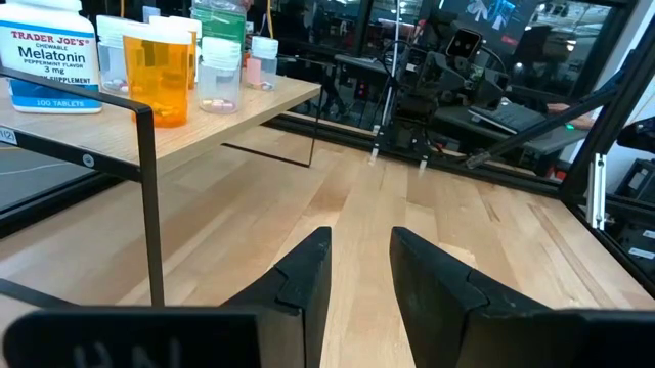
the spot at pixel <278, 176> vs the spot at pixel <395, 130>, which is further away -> the spot at pixel <395, 130>
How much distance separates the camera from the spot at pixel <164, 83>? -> 25.4 centimeters
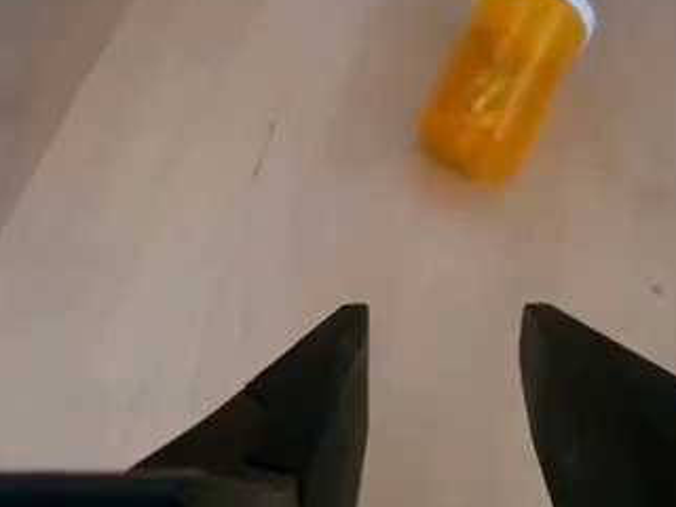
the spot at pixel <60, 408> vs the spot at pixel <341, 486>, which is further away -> the spot at pixel <60, 408>
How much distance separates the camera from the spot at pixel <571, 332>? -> 9.1 centimeters
